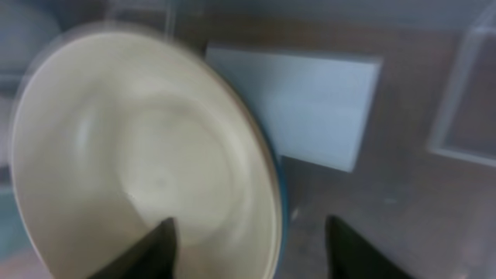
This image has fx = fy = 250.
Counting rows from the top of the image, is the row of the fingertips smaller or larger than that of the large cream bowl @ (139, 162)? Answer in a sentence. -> The row number is larger for the fingertips.
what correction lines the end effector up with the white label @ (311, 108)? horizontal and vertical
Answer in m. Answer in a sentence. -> Depth aside, aligning with the white label @ (311, 108) needs a move of 0.045 m right and 0.017 m up.
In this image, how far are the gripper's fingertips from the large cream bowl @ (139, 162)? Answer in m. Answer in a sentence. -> Measured from the fingertips, the large cream bowl @ (139, 162) is 0.156 m away.
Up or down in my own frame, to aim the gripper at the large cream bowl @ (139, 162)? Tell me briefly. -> The gripper should go down.
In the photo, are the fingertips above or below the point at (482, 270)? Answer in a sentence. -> In the photo, the fingertips are above the point at (482, 270).
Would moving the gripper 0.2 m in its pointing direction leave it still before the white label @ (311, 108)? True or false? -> false
